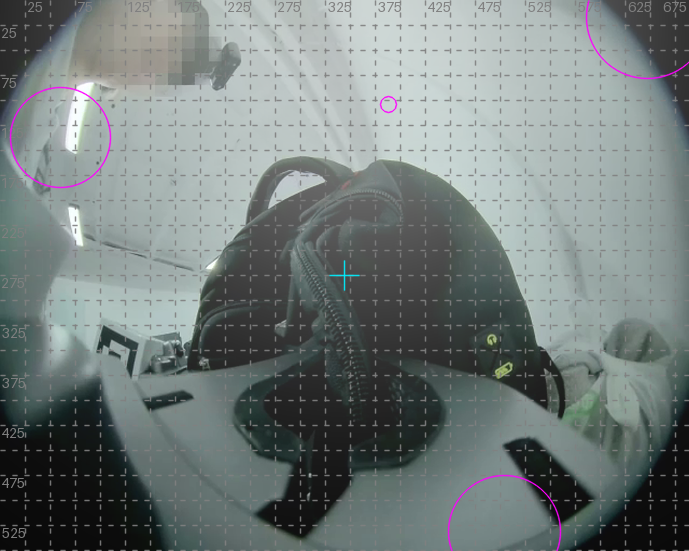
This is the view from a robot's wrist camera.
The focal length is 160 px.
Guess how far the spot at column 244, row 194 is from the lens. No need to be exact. 2.4 m.
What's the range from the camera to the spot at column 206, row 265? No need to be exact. 3.8 m.
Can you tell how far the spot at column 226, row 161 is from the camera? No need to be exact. 1.7 m.
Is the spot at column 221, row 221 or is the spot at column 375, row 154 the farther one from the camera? The spot at column 221, row 221.
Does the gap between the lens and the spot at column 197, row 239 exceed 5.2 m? No.
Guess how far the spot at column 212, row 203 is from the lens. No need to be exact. 2.3 m.
